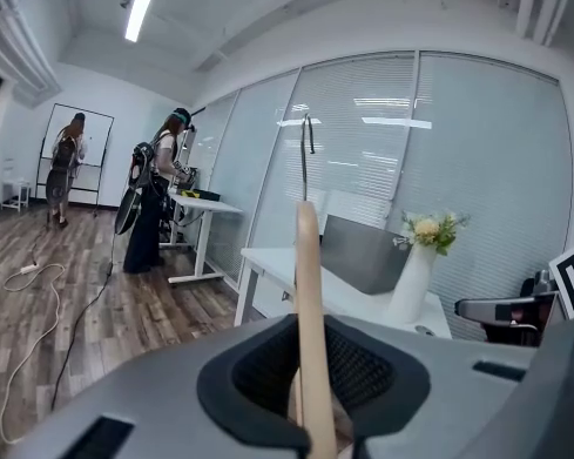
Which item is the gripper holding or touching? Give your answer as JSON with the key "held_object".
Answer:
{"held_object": "wooden hanger"}
Estimate how far from the lens the surface at column 269, row 190 is. Roughly is fine.
Answer:
159 centimetres
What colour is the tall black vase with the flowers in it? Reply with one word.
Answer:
White
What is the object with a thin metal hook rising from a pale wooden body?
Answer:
It is a wooden clothes hanger.
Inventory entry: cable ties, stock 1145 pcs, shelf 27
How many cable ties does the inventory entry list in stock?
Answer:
The entry lists 1145 pcs of cable ties in stock.
